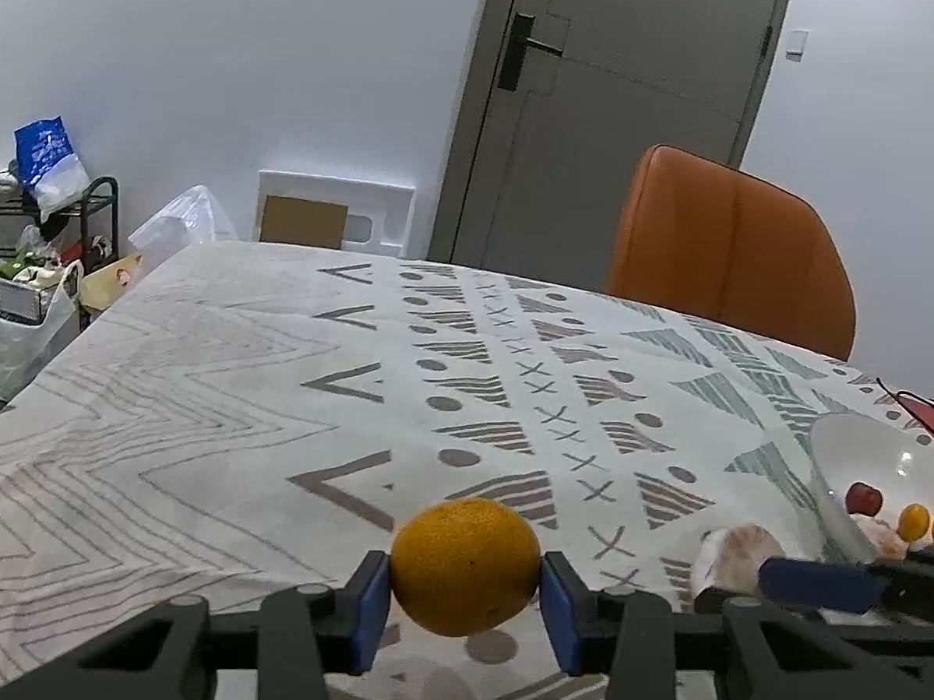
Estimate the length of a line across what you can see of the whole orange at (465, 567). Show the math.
Actual size ~ 3.5 cm
Endpoints: (442, 502), (489, 630)
Size in the image = sqrt((489 - 442)**2 + (630 - 502)**2) = 136 px
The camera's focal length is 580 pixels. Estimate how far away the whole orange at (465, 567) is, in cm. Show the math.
Distance from the camera = focal length * actual size / size in the image = 580 * 3.5 / 136 = 14.9 cm
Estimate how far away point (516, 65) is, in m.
1.380
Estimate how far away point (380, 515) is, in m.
0.224
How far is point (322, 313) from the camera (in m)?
0.364
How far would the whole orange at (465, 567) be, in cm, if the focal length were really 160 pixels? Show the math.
Distance from the camera = focal length * actual size / size in the image = 160 * 3.5 / 136 = 4.1 cm
